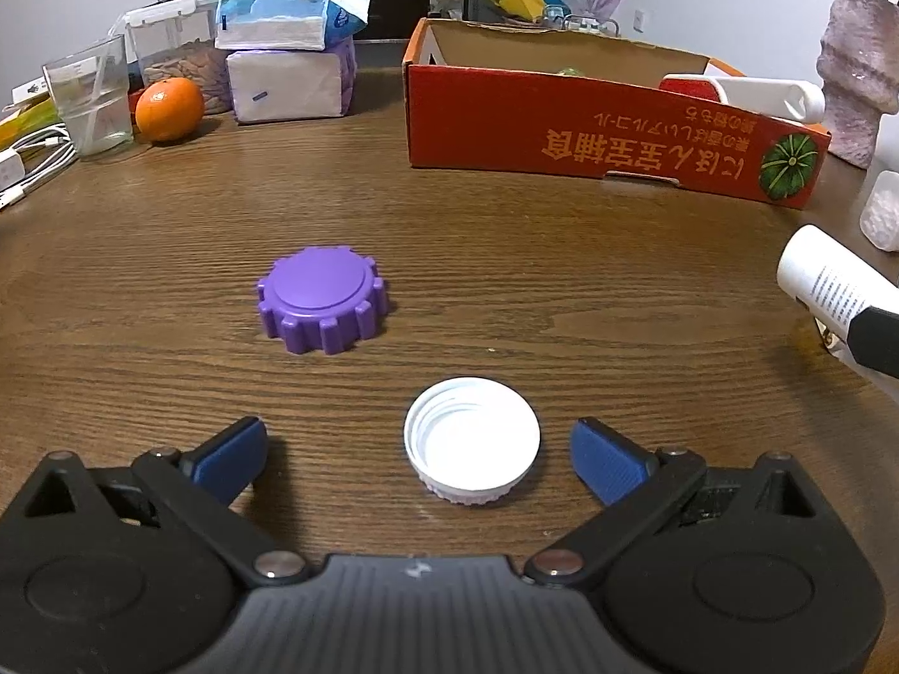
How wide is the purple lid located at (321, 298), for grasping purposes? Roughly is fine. 5 centimetres
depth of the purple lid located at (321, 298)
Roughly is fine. 18 centimetres
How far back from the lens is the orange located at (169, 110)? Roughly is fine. 34 centimetres
